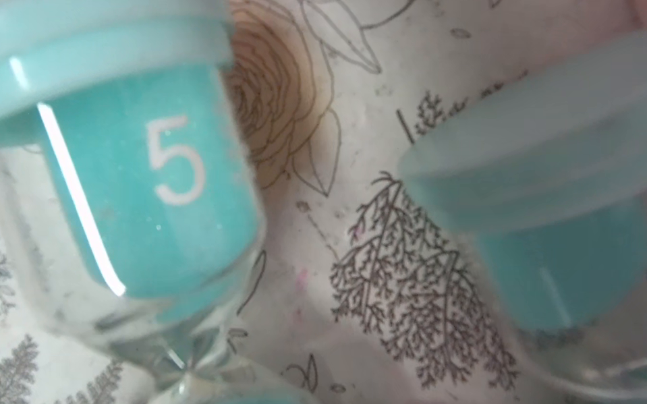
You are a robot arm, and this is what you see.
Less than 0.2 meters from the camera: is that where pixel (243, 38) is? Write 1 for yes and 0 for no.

1

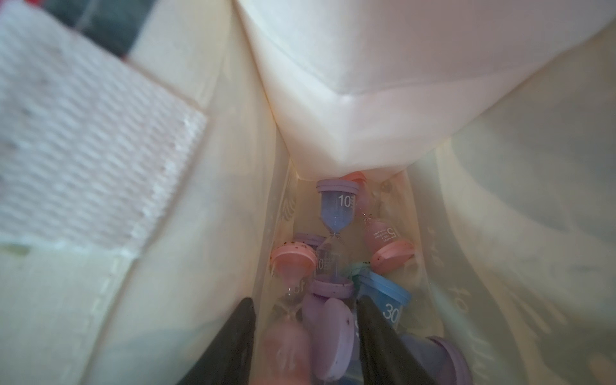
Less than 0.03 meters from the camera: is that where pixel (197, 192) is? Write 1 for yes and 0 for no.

0

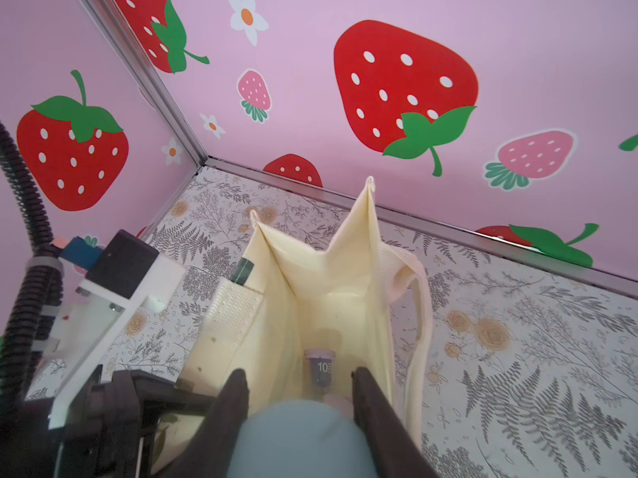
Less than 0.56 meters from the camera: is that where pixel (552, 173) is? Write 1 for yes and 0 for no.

1

